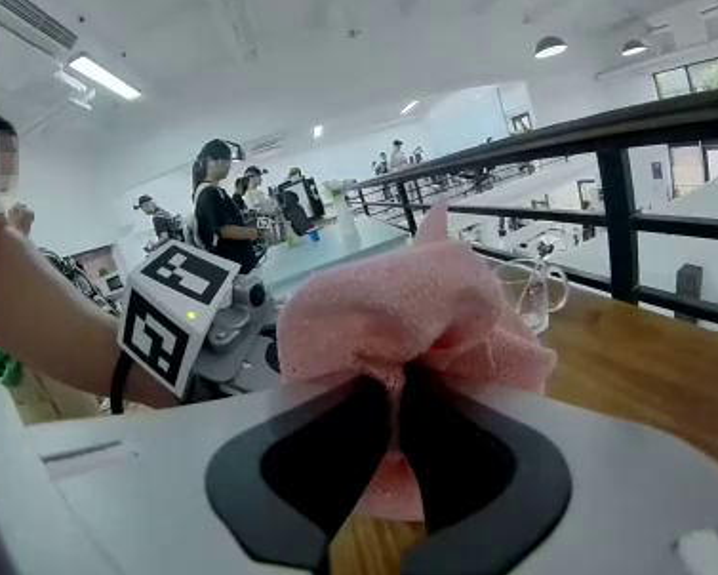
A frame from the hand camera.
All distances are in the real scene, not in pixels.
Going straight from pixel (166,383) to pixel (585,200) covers 7.75 meters.
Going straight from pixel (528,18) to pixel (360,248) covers 5.70 meters.
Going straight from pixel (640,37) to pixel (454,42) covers 3.95 meters.
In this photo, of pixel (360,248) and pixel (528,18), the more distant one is pixel (528,18).
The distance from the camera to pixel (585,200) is 5.31 meters.
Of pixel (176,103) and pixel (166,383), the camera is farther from pixel (176,103).
